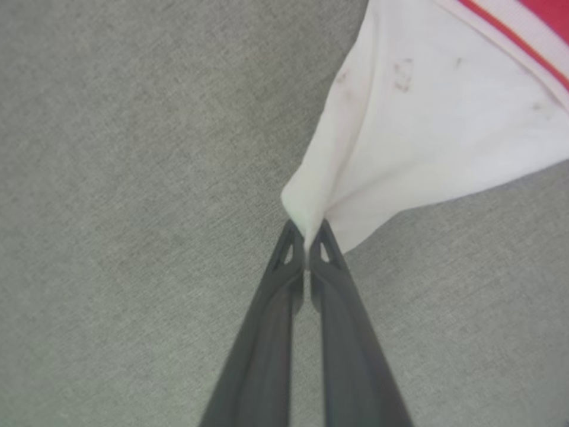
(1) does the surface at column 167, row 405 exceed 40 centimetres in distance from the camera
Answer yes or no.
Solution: no
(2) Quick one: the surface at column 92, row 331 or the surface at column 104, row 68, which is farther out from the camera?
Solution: the surface at column 92, row 331
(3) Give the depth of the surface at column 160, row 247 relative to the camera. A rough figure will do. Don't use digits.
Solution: sixteen centimetres
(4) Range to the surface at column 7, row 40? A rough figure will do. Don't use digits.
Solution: fifteen centimetres
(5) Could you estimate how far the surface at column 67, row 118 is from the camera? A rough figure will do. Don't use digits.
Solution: fifteen centimetres
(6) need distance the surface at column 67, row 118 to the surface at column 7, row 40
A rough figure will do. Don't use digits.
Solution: five centimetres
